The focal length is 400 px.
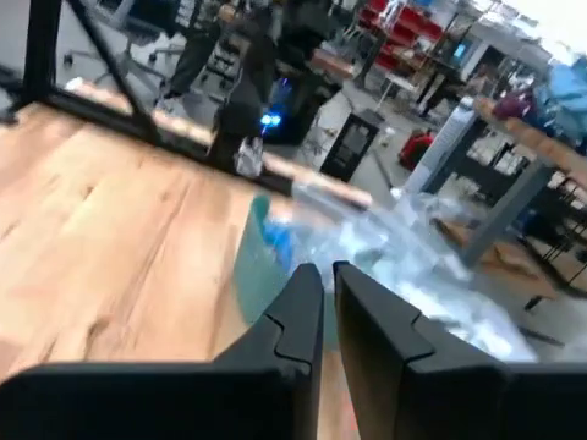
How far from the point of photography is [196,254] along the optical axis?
0.593m

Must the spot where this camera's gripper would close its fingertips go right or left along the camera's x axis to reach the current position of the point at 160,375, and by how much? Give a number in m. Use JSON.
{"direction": "left", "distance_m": 0.021}

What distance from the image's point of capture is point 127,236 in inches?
22.08

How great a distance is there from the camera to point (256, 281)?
1.640 feet

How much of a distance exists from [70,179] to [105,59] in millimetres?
246

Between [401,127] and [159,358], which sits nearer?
[159,358]

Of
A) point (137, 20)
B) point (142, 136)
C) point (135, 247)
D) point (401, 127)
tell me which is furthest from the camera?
point (401, 127)

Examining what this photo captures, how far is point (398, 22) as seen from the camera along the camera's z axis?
193.35 inches

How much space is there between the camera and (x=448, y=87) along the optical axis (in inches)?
202.31

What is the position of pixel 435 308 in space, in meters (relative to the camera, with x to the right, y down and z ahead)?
(0.163, 0.101, 0.453)

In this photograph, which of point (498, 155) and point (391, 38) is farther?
point (391, 38)

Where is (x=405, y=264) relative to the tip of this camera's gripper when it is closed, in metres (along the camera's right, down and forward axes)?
(0.129, 0.038, 0.383)

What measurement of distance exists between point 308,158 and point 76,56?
1.797 metres

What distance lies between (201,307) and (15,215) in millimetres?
266

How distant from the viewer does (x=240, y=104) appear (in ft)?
2.440

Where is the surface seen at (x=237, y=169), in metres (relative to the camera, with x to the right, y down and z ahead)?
(-0.117, -0.106, 0.828)

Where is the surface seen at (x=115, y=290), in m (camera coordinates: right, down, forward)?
(-0.216, 0.085, 0.478)

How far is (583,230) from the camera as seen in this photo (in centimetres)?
219.9

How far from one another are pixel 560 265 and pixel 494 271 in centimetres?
58.2

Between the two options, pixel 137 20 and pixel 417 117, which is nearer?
pixel 137 20

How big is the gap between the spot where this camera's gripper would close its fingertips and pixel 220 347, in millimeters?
405

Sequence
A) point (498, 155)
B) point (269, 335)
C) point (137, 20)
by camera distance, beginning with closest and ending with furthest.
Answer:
point (269, 335)
point (137, 20)
point (498, 155)

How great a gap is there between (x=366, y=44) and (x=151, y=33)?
3.338m

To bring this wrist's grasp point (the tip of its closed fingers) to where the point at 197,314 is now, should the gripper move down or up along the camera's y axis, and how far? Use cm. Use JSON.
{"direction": "down", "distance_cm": 10.3}

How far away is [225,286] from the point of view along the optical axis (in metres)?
0.567

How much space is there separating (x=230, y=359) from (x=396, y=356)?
0.026 m

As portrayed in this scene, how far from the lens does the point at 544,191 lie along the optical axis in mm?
2045
